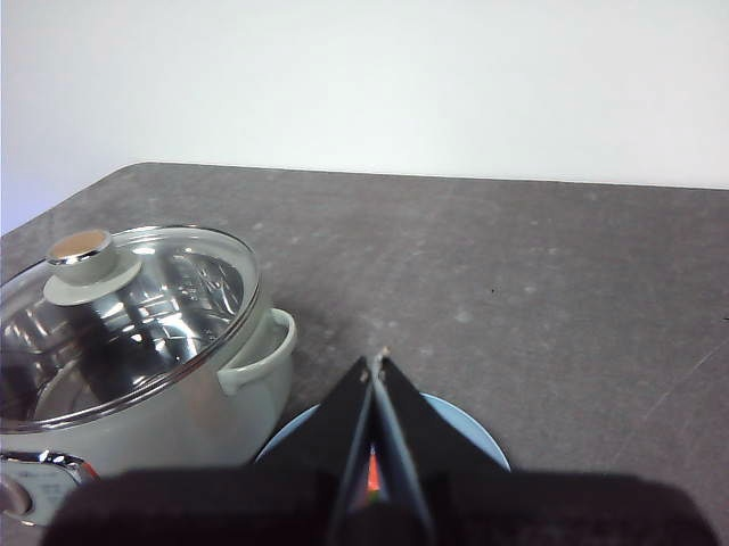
The distance between the lens and the point at column 586, row 428 is 419 mm.
In this photo, of the point at column 218, row 254 and the steamer at column 171, row 398, the more distant one is the point at column 218, row 254.
The distance between the lens and the point at column 344, row 327 is 557 mm.
The straight-line distance between the point at column 515, row 342 and the steamer at column 171, row 398 is 323 mm.
Taking depth into account, the point at column 529, row 502 and the point at column 586, row 428 are 410 mm apart.
The z-distance from the camera to the point at column 529, row 502 is 54 mm.
The range from the camera to the point at column 382, row 507 is 108 mm.
